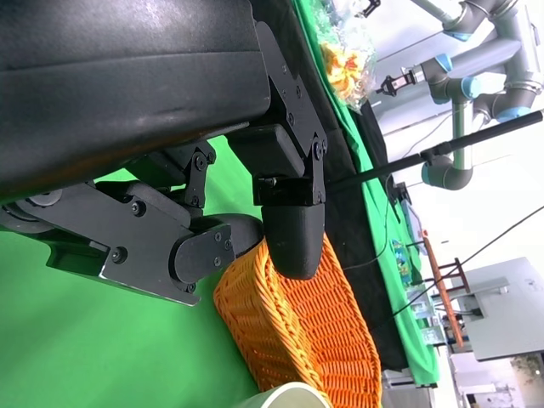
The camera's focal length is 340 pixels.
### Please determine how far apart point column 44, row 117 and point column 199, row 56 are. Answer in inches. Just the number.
1.3

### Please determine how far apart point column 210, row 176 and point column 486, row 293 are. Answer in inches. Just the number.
59.9

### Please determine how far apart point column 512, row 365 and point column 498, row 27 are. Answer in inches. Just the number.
236.2

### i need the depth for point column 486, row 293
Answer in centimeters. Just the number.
145.8

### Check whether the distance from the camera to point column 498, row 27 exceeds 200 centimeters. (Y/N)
N

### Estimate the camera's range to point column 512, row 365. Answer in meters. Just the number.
5.370

